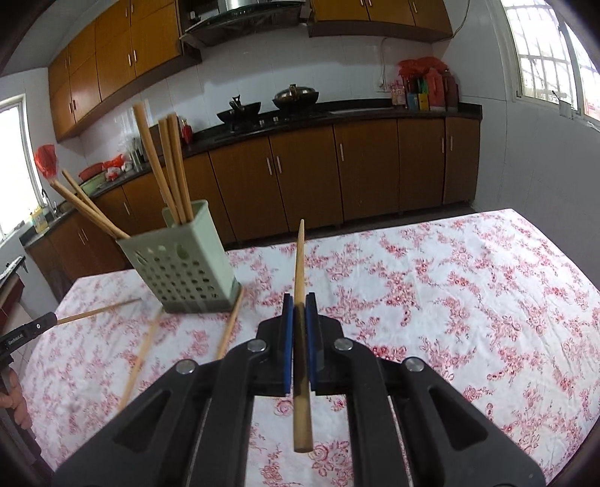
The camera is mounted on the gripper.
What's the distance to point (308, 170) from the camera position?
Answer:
4.3 feet
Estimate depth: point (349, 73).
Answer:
4.7 feet
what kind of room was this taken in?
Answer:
it's a kitchen, with cabinets, a dark counter and a stove along the wall.
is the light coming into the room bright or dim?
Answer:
bright daylight comes in through the windows, which look washed out.
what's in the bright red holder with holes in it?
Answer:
the holder is actually pale green, and it has wooden sticks in it.
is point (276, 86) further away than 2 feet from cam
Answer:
yes
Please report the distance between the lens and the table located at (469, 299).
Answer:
0.8 feet
